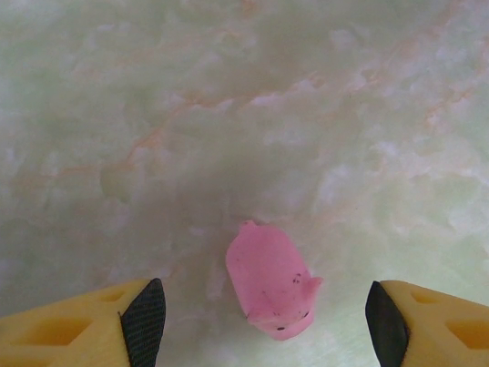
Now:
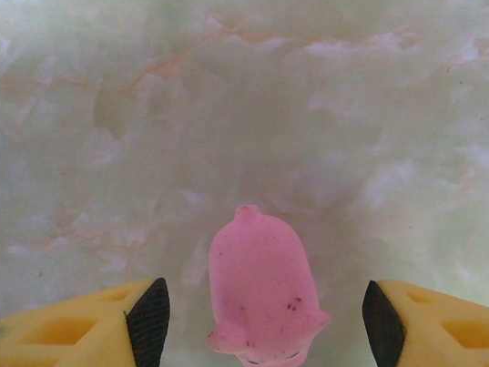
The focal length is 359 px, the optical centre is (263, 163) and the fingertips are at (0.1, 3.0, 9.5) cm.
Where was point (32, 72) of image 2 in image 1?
[39, 169]
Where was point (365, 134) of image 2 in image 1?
[309, 152]
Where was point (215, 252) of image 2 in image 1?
[232, 260]
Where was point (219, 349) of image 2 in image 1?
[257, 321]
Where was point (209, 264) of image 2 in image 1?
[229, 271]
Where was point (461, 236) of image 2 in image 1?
[390, 204]
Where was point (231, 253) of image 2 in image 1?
[245, 257]
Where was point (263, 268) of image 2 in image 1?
[270, 260]
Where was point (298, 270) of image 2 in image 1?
[293, 256]
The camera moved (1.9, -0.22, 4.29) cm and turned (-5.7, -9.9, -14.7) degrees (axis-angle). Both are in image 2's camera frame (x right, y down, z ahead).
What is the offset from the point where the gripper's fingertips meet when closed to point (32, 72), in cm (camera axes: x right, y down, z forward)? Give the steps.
In image 1: (39, 169)
Lens distortion: small
Corrected for the turn = (39, 169) rotated by (5.7, 9.9, 14.7) degrees = (125, 89)
Shift in x = 125 - 32 = 93 px
Pixels from centre = 125 - 263 = -138 px
Depth = (focal length * move right - pixels from centre * move ahead) / shift = (359 * 1.9 - (-138) * 4.29) / 93 = (682.1 - (-592.02)) / 93 = 1274.12 / 93 = 13.7 cm
Right of the camera = (x - centre x) * depth / focal length = (32 - 263) * 13.7 / 359 = -8.8 cm
Down from the camera = (y - centre y) * depth / focal length = (72 - 163) * 13.7 / 359 = -3.5 cm
From the fingertips = (right, down, depth) - fingertips = (-8.8, -3.5, 13.7) - (0.1, 3.0, 9.5) = (-8.9, -6.5, 4.2) cm
Between the fingers? no
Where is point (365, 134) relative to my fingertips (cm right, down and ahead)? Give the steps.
In image 1: (309, 152)
Lens distortion: small
Corrected for the turn = (309, 152) rotated by (5.7, 9.9, 14.7) degrees = (380, 136)
Shift in x = 380 - 365 = 15 px
Pixels from centre = 380 - 263 = 117 px
Depth = (focal length * move right - pixels from centre * move ahead) / shift = (359 * 1.9 - 117 * 4.29) / 15 = (682.1 - 501.93) / 15 = 180.17 / 15 = 12.0 cm
Right of the camera = (x - centre x) * depth / focal length = (365 - 263) * 12.0 / 359 = 3.4 cm
Down from the camera = (y - centre y) * depth / focal length = (134 - 163) * 12.0 / 359 = -1.0 cm
From the fingertips = (right, down, depth) - fingertips = (3.4, -1.0, 12.0) - (0.1, 3.0, 9.5) = (3.3, -4.0, 2.5) cm
Between the fingers? no
